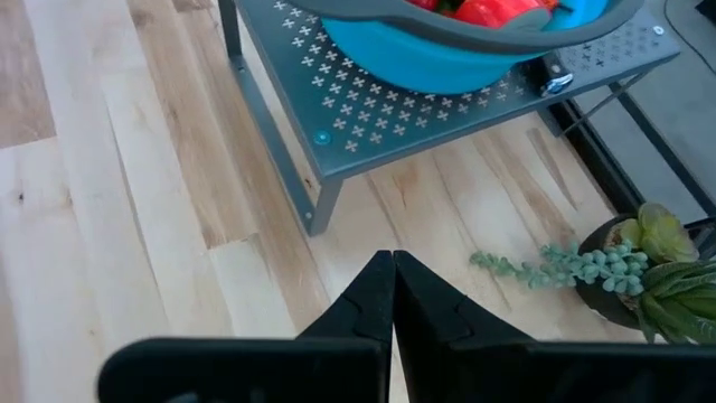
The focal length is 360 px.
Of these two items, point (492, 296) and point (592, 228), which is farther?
point (592, 228)

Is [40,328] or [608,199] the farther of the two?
[608,199]

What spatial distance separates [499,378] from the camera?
4.2 cm

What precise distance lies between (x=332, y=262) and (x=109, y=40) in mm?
317

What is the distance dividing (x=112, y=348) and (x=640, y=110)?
2.178 meters

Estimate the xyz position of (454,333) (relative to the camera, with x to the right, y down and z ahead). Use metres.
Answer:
(0.016, 0.022, 0.060)

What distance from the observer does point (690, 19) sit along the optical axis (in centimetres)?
207.2

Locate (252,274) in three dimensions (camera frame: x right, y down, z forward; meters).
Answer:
(-0.090, 0.061, 0.306)

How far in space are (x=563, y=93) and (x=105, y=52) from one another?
1.360ft

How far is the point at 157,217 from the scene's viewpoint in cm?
30.8

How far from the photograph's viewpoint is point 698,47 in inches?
78.01

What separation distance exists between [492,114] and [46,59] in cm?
40.6

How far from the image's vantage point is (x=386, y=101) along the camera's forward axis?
225 millimetres

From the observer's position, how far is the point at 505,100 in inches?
9.54

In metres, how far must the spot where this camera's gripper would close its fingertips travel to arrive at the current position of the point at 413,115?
0.138

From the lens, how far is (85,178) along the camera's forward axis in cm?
30.9

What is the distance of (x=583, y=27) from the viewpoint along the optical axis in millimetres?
154

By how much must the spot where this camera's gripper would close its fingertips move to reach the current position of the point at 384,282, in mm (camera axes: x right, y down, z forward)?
(-5, -1, -28)

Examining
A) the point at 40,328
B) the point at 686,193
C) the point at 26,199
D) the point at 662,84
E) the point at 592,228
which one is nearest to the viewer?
the point at 40,328

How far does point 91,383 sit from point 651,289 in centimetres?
42.2

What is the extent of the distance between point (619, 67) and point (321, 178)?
24.8 cm

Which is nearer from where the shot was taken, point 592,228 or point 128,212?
point 128,212

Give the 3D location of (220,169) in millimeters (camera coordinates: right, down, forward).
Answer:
(-127, -31, 334)

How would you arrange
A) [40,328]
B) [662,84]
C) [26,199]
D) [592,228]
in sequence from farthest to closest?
[662,84] → [592,228] → [26,199] → [40,328]

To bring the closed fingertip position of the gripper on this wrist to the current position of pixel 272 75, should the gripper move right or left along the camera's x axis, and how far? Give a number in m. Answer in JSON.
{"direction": "left", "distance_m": 0.064}

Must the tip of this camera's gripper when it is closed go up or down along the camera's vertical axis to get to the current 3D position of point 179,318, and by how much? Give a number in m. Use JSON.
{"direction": "down", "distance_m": 0.072}

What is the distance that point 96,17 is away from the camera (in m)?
0.369
